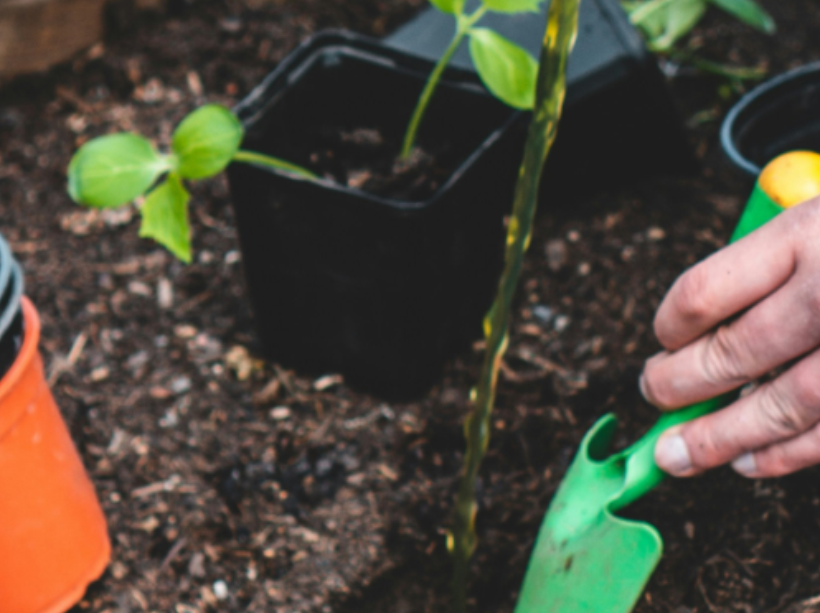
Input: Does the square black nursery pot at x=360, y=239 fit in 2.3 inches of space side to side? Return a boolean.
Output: False
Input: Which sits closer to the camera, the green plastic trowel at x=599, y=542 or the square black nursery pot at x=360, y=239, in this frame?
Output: The green plastic trowel.
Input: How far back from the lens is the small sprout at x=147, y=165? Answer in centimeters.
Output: 59.5 centimeters.
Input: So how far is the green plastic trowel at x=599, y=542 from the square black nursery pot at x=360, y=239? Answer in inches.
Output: 7.0 inches.
